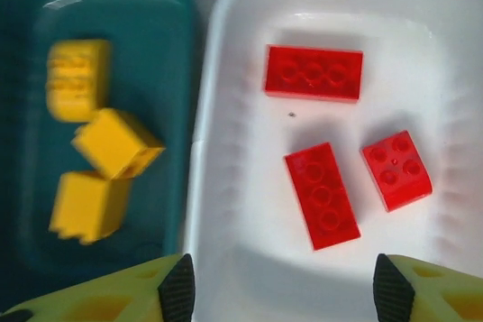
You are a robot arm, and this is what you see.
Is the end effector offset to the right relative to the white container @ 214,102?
Yes.
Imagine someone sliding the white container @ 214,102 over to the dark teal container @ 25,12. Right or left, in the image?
Left.
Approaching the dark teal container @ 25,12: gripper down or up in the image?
Up.
